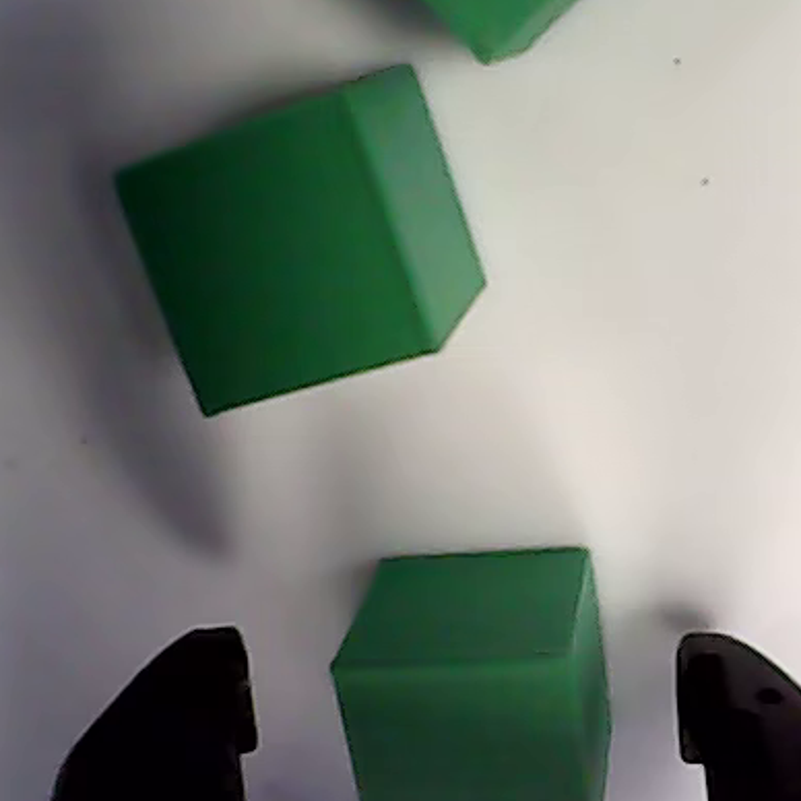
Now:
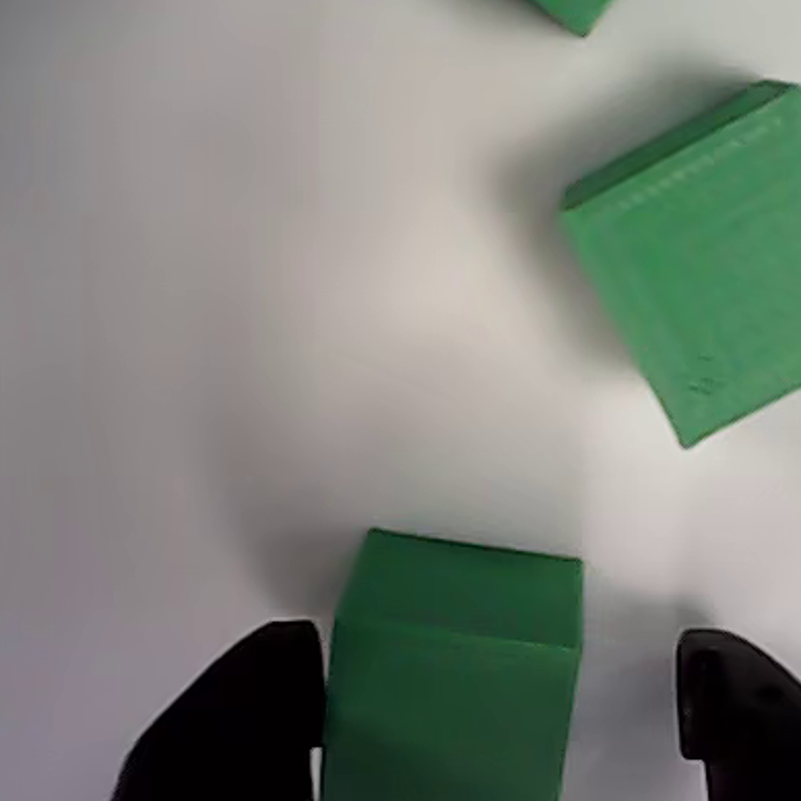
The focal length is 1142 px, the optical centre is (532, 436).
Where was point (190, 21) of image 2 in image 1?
out of view
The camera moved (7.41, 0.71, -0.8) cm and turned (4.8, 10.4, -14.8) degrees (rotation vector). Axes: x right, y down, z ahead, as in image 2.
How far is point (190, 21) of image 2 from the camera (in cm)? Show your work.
In image 1: out of view, so can't triangulate
Estimated depth ≈ 10.5 cm
